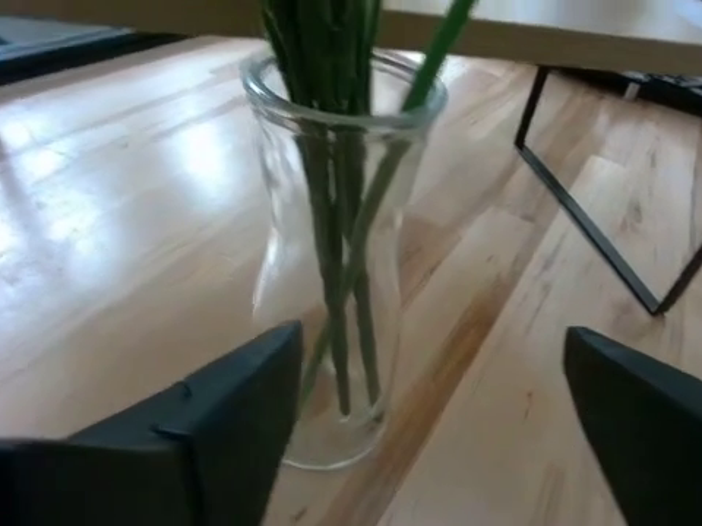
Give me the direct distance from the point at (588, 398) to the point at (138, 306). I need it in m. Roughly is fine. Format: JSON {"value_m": 0.21}
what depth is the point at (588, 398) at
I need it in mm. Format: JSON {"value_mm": 91}
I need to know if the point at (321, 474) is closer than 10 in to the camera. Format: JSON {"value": true}
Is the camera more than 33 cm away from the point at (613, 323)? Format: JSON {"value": false}
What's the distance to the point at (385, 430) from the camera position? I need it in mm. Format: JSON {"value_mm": 200}
